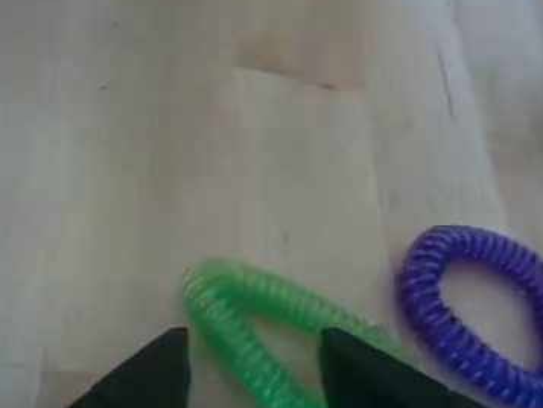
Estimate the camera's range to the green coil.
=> ~0.11 m
